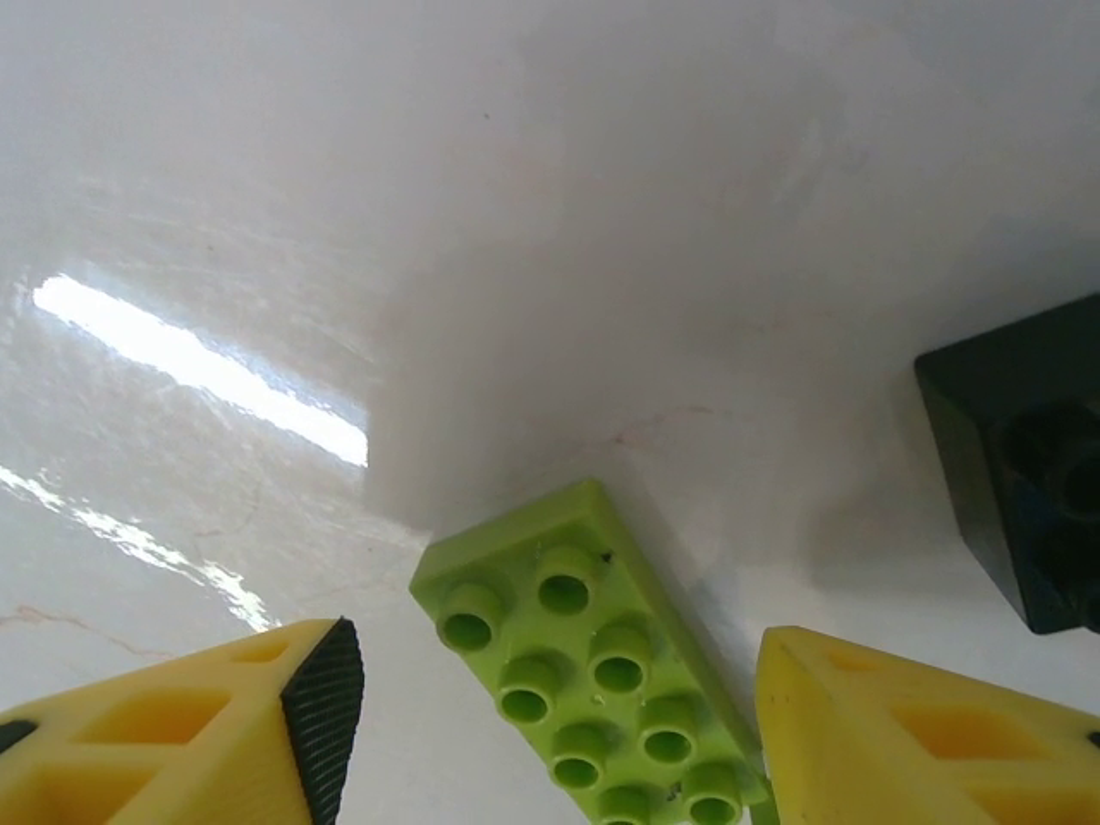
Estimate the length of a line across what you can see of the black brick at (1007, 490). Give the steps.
Physical span: about 3.4 cm
Edges: (1007, 325), (1007, 602)
Span in the image = 602 - 325 = 277 px
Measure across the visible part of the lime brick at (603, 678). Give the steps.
Physical span: about 3.1 cm
Edges: (519, 731), (687, 626)
Span in the image = sqrt((687 - 519)^2 + (731 - 626)^2) = 198 px
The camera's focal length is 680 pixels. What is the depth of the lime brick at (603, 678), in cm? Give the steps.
Distance = focal length * physical span / span in the image = 680 * 3.1 / 198 = 10.6 cm
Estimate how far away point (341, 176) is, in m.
0.085
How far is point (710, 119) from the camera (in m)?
0.078
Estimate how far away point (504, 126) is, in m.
0.080
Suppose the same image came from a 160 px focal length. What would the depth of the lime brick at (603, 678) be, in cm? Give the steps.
Distance = focal length * physical span / span in the image = 160 * 3.1 / 198 = 2.5 cm
